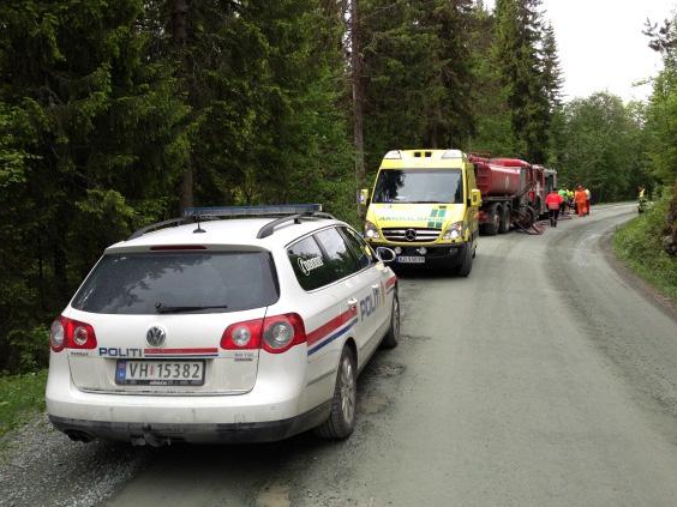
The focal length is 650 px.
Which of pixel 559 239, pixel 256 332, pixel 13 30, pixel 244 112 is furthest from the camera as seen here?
pixel 559 239

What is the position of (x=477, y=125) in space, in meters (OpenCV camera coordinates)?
(7.28, -6.75, 34.02)

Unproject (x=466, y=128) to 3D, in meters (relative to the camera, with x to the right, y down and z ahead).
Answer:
(6.57, -6.42, 33.30)

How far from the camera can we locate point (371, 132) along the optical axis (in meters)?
31.0

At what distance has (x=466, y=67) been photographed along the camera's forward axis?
105 feet

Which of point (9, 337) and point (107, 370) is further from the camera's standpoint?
point (9, 337)

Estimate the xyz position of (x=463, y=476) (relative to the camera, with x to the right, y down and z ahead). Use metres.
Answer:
(0.83, 1.48, 4.30)

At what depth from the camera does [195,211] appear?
6.06 meters

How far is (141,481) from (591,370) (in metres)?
4.78

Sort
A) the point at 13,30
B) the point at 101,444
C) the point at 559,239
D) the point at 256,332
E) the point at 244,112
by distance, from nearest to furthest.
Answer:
1. the point at 256,332
2. the point at 101,444
3. the point at 13,30
4. the point at 244,112
5. the point at 559,239

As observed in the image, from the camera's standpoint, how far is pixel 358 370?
548 centimetres

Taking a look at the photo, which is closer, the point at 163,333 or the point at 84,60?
the point at 163,333

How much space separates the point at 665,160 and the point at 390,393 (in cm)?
2490

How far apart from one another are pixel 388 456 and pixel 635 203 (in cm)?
5918

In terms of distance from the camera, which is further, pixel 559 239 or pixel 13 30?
pixel 559 239

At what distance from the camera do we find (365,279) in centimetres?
612

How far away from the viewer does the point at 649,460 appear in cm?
456

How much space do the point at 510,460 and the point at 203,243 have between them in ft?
8.58

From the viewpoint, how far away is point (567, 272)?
50.1 ft

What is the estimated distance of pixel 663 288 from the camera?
13300 millimetres

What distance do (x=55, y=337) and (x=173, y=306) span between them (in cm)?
88

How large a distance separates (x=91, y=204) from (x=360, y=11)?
65.5 ft

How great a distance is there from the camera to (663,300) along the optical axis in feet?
39.5
